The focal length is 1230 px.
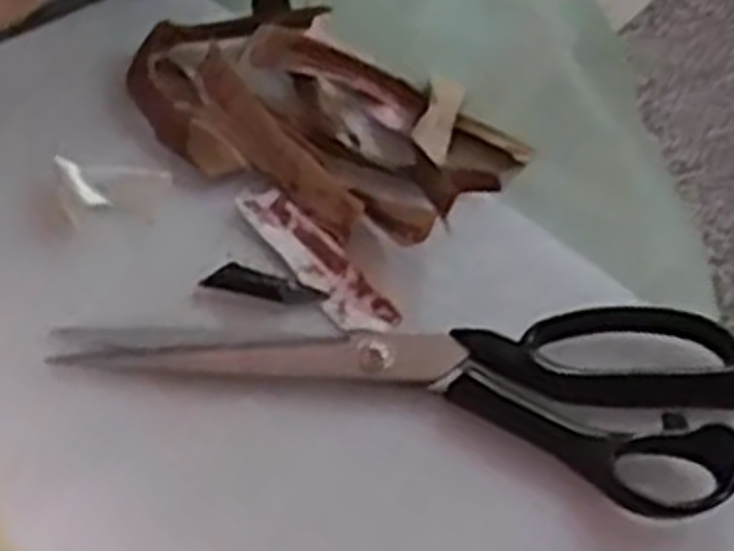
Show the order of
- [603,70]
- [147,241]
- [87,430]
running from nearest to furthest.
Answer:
1. [87,430]
2. [147,241]
3. [603,70]

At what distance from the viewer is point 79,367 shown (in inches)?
14.99

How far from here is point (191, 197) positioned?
44.0 cm

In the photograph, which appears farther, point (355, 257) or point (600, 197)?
point (600, 197)

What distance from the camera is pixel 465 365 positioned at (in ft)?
1.304

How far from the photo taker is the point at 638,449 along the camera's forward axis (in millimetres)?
386

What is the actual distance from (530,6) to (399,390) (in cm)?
24.0

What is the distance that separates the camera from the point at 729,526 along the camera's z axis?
36.5 cm

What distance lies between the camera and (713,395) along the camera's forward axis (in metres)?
0.402

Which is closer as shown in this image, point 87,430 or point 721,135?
point 87,430

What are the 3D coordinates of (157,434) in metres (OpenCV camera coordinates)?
(-0.064, 0.049, 0.377)

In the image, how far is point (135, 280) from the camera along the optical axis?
0.410 m

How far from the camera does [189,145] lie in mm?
453

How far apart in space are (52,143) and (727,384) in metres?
0.251

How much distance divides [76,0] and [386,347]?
22.3cm

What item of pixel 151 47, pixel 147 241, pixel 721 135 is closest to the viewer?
pixel 147 241

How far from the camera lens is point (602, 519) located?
0.370 metres

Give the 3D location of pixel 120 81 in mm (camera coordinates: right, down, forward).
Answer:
(-94, -74, 468)

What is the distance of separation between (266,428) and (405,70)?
7.42 inches

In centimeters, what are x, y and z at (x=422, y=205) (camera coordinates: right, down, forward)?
(2.0, -2.5, 43.2)

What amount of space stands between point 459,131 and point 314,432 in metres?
0.159

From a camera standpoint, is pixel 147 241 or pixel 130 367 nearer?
pixel 130 367

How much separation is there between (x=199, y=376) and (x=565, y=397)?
0.382ft
